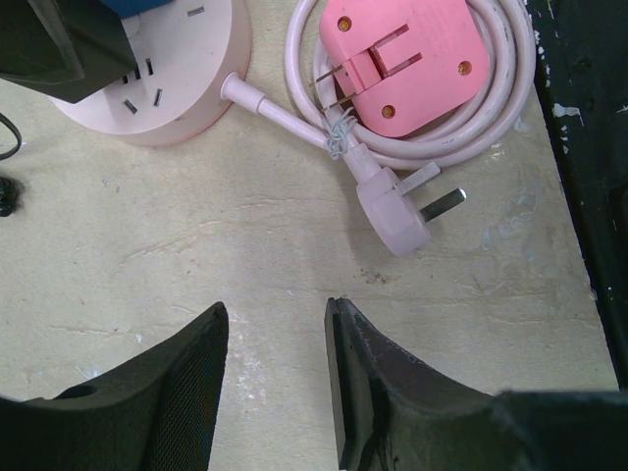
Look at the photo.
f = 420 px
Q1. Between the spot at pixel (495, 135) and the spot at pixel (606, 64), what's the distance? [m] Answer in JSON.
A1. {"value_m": 0.056}

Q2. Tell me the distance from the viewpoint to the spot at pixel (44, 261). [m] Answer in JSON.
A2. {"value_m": 0.227}

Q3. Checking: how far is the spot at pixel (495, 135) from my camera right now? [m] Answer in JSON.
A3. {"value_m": 0.190}

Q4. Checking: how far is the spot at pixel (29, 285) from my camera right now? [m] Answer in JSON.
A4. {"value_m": 0.228}

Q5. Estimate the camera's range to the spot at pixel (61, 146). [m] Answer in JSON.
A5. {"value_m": 0.223}

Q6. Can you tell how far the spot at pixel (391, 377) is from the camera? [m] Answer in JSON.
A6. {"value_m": 0.082}

